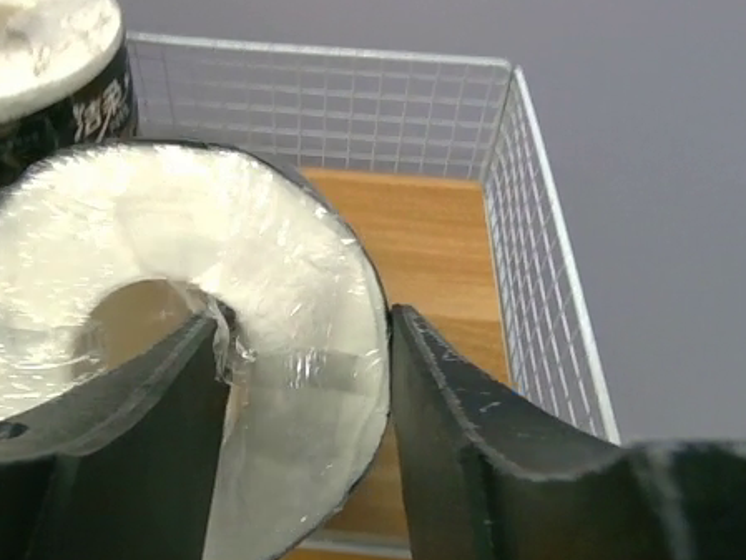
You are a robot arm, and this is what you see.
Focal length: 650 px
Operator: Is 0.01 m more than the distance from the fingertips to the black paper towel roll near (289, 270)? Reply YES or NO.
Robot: NO.
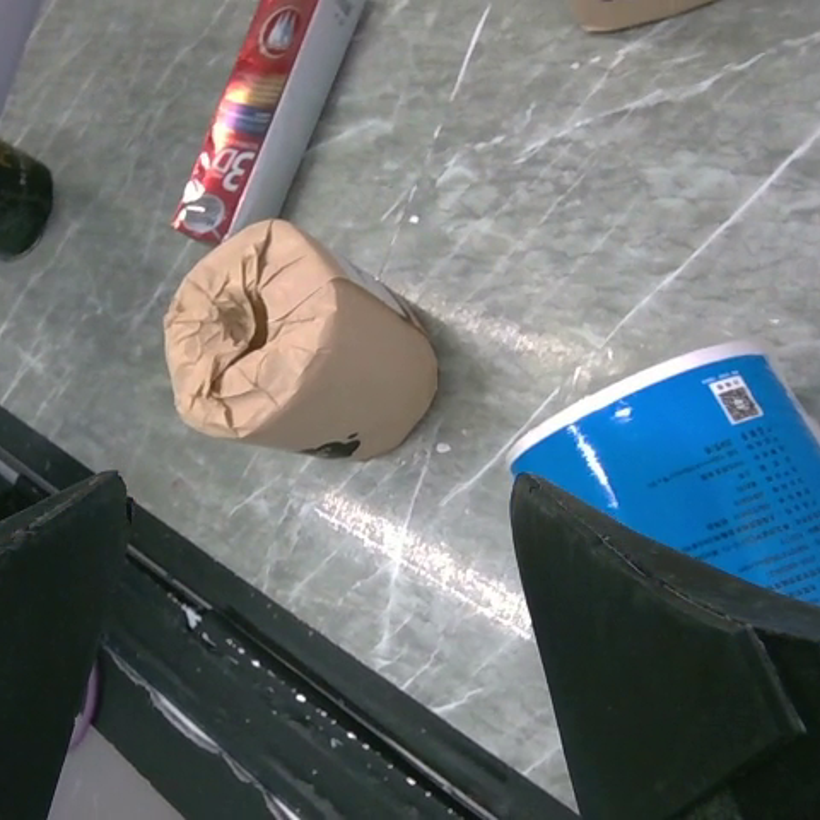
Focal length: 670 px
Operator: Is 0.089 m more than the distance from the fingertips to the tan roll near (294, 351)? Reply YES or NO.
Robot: NO.
